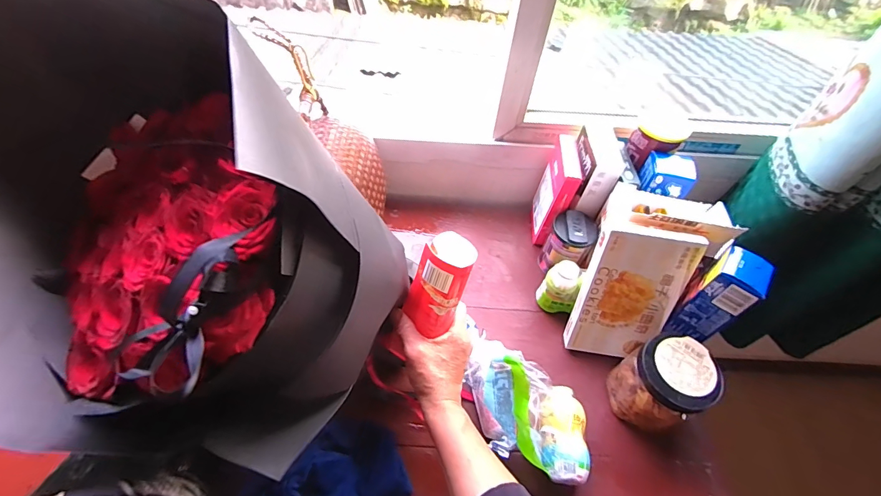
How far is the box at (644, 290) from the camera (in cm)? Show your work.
Opposite edges: (657, 229), (609, 356)
Actual span ≈ 17.7 cm
Apparent span = sqrt((657 - 609)^2 + (356 - 229)^2) = 136 px
Focal length ≈ 400 px
Distance from the camera = focal length * actual span / apparent span = 400 * 17.7 / 136 = 52.1 cm
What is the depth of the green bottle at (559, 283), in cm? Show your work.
Opposite edges: (569, 260), (548, 313)
Actual span ≈ 8.3 cm
Apparent span = sqrt((569 - 548)^2 + (313 - 260)^2) = 57 px
Distance from the camera = focal length * actual span / apparent span = 400 * 8.3 / 57 = 58.2 cm
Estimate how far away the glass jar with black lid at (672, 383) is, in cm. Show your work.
Opposite edges: (614, 415), (710, 354)
Actual span ≈ 14.1 cm
Apparent span = sqrt((710 - 614)^2 + (415 - 354)^2) = 114 px
Distance from the camera = focal length * actual span / apparent span = 400 * 14.1 / 114 = 49.5 cm
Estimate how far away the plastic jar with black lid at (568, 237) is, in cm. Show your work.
Opposite edges: (574, 209), (545, 272)
Actual span ≈ 10.5 cm
Apparent span = sqrt((574 - 545)^2 + (272 - 209)^2) = 69 px
Distance from the camera = focal length * actual span / apparent span = 400 * 10.5 / 69 = 60.9 cm
